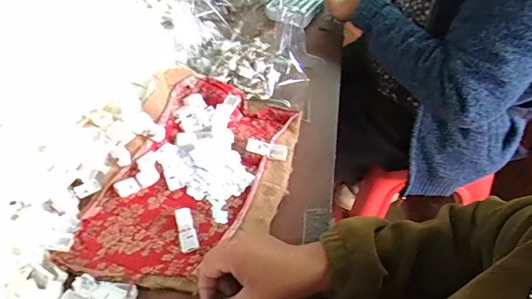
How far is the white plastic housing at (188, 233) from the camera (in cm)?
47.2
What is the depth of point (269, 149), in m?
0.554
